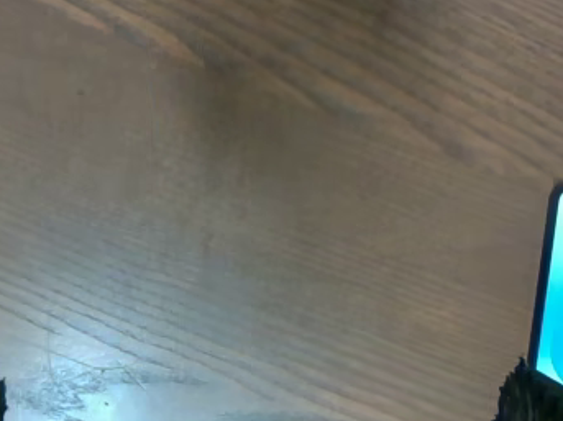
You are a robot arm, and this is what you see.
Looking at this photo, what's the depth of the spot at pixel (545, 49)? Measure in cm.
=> 36.2 cm
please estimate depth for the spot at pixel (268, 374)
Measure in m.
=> 0.327 m
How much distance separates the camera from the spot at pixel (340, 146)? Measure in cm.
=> 33.7 cm
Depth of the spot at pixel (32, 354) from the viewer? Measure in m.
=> 0.305 m
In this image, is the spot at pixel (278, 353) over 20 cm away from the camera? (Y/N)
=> Y
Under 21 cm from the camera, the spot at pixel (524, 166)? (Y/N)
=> N
